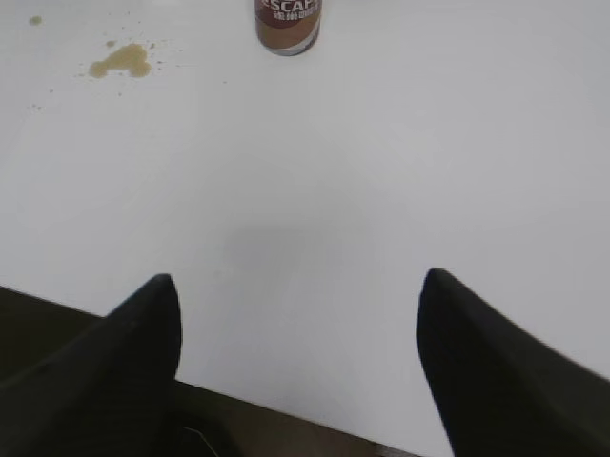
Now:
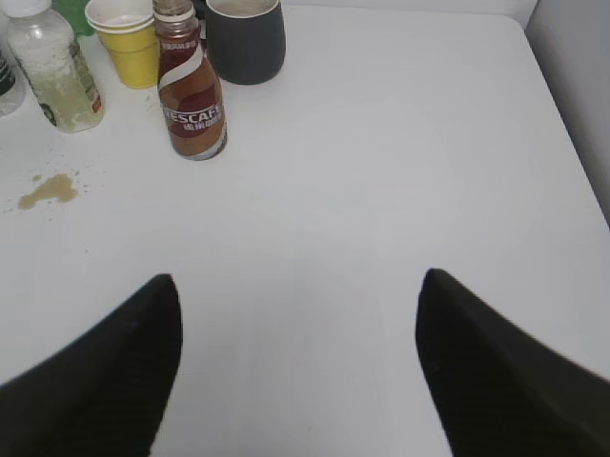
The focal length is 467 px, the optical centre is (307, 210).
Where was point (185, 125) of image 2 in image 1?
[275, 12]
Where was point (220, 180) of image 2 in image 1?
[302, 84]
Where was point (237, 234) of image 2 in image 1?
[310, 151]
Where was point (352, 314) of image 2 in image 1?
[415, 265]
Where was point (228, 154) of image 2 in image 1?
[313, 54]
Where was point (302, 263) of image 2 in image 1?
[373, 197]
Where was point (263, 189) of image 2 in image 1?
[347, 104]
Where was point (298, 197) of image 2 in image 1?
[384, 121]
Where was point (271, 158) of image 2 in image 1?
[362, 68]
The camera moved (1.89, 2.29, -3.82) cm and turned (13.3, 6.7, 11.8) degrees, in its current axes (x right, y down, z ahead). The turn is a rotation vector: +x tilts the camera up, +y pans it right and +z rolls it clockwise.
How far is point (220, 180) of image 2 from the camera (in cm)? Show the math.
Match in image 1: (302, 84)
Lens distortion: small
Corrected for the turn = (302, 84) rotated by (-13.3, -6.7, -11.8) degrees = (234, 203)
Disparity in y = 203 − 180 = 23 px
Pixels from centre = 203 − 210 = -7 px
Depth = (focal length × move down − pixels from centre × move ahead) ÷ disparity = (467 × 2.29 − (-7) × (-3.82)) ÷ 23 = (1069.43 − 26.74) ÷ 23 = 1042.69 ÷ 23 = 45.3 cm
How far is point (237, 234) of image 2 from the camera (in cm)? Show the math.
Match in image 1: (310, 151)
Lens distortion: small
Corrected for the turn = (310, 151) rotated by (-13.3, -6.7, -11.8) degrees = (254, 266)
Disparity in y = 266 − 234 = 32 px
Pixels from centre = 266 − 210 = 56 px
Depth = (focal length × move down − pixels from centre × move ahead) ÷ disparity = (467 × 2.29 − 56 × (-3.82)) ÷ 32 = (1069.43 − (-213.92)) ÷ 32 = 1283.35 ÷ 32 = 40.1 cm
